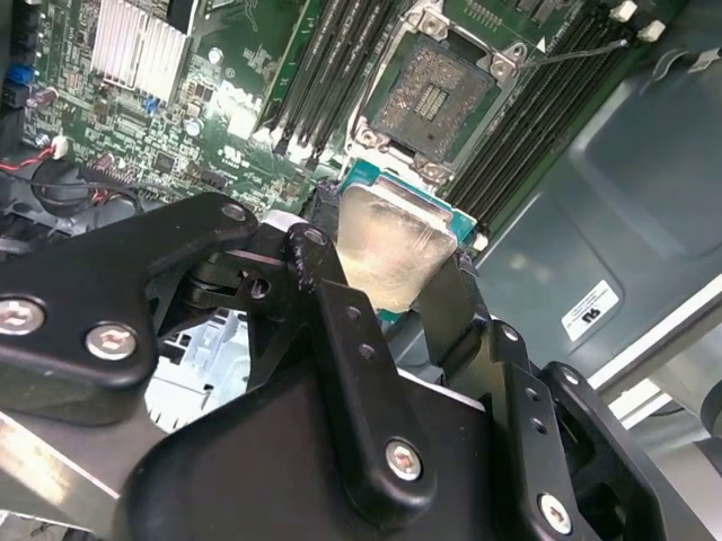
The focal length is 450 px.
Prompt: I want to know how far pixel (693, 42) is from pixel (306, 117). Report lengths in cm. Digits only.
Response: 20.6

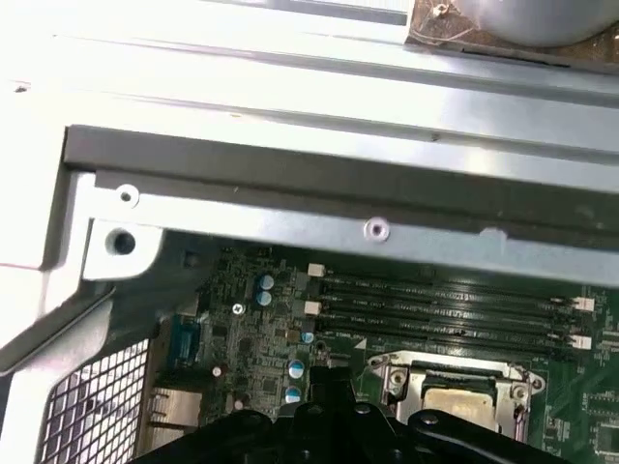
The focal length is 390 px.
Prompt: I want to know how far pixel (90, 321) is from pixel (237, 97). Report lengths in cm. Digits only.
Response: 19.9

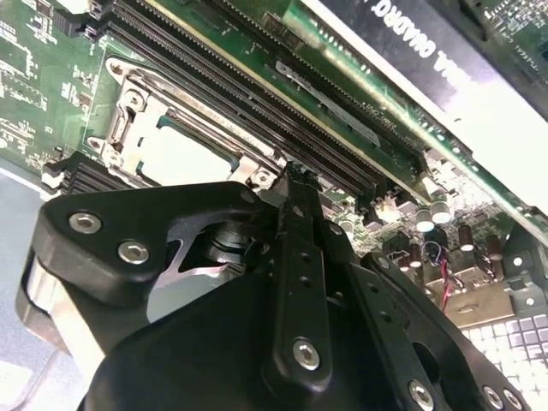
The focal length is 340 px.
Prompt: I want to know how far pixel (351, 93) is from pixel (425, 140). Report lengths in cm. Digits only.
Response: 8.0

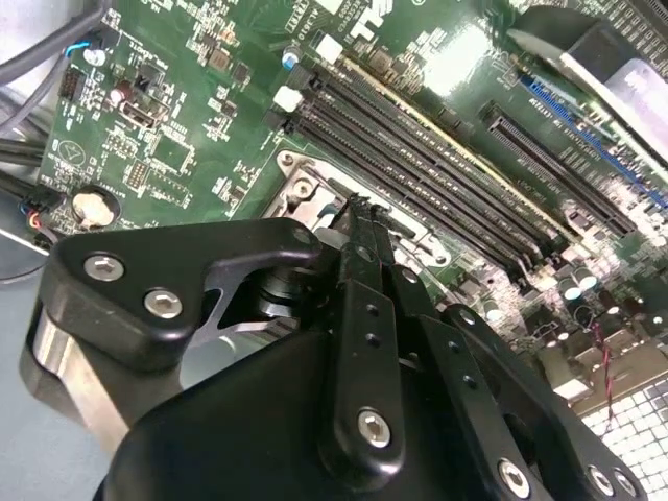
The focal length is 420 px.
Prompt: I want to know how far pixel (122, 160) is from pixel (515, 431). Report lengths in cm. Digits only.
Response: 19.2

